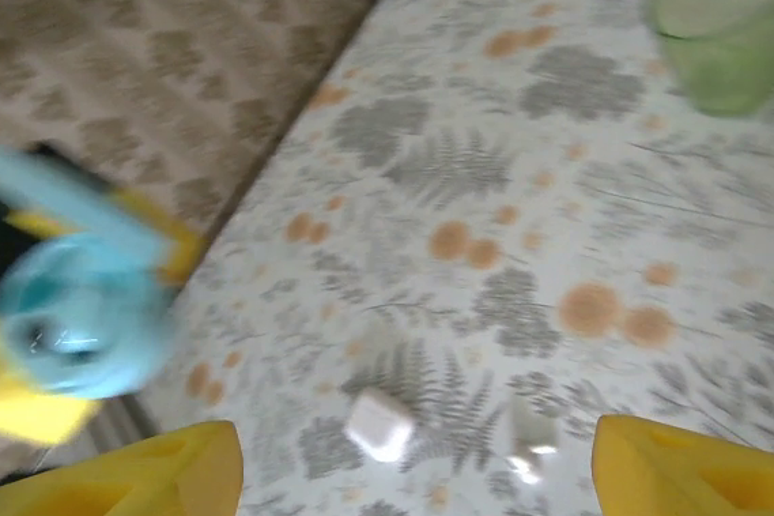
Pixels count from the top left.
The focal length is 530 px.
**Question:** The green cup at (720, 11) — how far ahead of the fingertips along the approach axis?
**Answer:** Roughly 318 mm.

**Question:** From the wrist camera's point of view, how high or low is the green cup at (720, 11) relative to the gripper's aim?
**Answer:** Up by 63 mm.

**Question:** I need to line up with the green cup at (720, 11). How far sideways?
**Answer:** Right by 212 mm.

